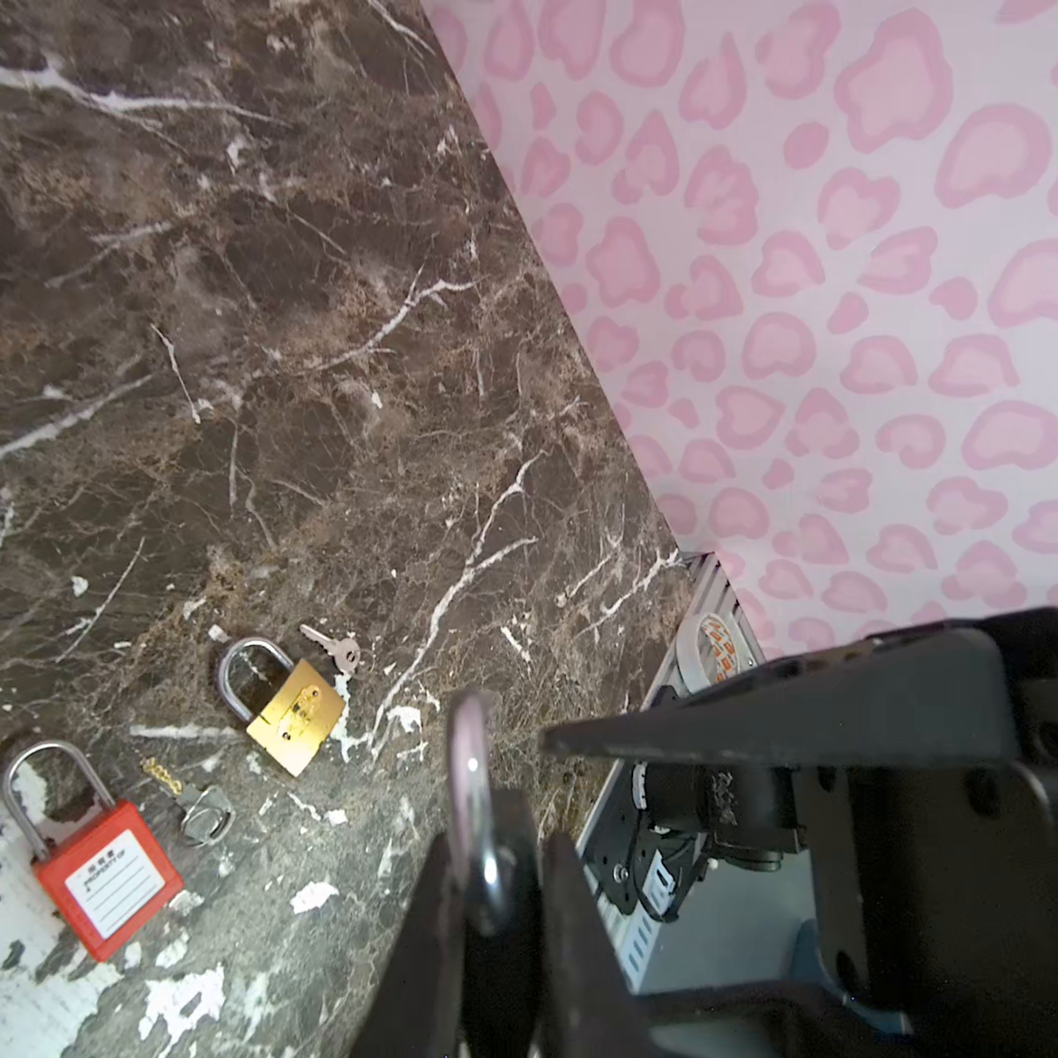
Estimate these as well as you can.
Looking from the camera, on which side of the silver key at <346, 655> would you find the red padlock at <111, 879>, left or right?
left
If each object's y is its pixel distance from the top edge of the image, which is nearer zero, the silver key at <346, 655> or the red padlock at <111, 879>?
the silver key
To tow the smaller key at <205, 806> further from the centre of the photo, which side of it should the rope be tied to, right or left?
left
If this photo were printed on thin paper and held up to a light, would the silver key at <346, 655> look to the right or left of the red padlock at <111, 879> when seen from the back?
left
